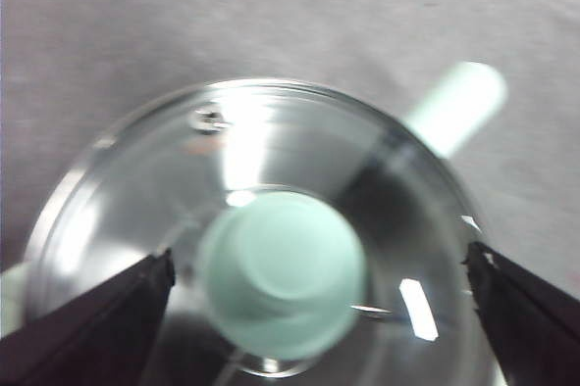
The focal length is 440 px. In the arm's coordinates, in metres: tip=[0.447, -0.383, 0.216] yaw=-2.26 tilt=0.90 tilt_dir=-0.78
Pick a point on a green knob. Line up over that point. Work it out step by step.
Green knob: pixel (282, 271)
Where the gripper would land: (325, 258)
Error right in the image ~ -0.011 m
Error up in the image ~ -0.005 m
Image right, in the arm's axes = (cos(yaw), sin(yaw)) = (cos(-2.26), sin(-2.26)) = (-0.636, -0.772)
Image up, in the arm's axes = (-sin(yaw), cos(yaw)) = (0.772, -0.636)
Move = error right * image right + error up * image up = -0.011 * (-0.636, -0.772) + (-0.005) * (0.772, -0.636) = (0.003, 0.012) m
Goal = tip + move = (0.447, -0.383) + (0.003, 0.012) = (0.450, -0.371) m
Length of the move = sqrt(0.003**2 + 0.012**2) = 0.012 m
Lined up before the move (within 0.02 m)? 0.012 < 0.02, so yes
